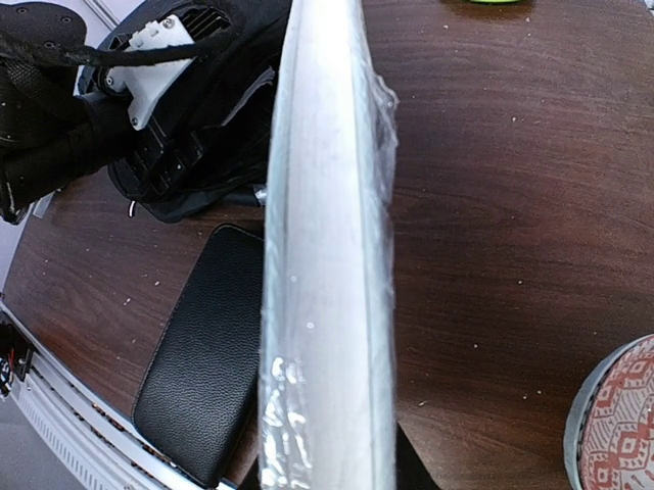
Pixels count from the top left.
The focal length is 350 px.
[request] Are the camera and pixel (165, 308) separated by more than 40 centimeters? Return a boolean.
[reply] false
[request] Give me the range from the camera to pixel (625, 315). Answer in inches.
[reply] 7.9 inches
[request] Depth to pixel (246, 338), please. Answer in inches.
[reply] 10.2 inches
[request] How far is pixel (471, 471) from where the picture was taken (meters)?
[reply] 0.200 meters
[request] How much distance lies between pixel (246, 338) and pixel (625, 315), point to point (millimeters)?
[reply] 304 millimeters
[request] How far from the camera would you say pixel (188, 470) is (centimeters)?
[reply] 23.3 centimeters
